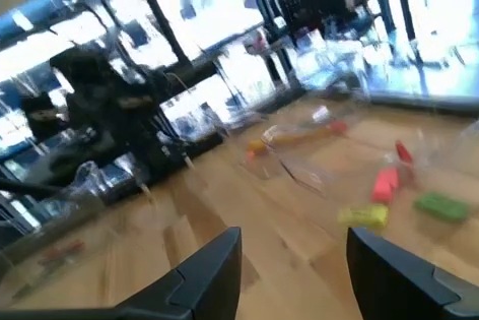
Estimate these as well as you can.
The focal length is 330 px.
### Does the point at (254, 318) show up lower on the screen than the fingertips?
Yes.

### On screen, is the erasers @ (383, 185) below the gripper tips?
No.

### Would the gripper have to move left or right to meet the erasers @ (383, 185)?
For the erasers @ (383, 185), it's right.

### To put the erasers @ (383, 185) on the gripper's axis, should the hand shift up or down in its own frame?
It's down.

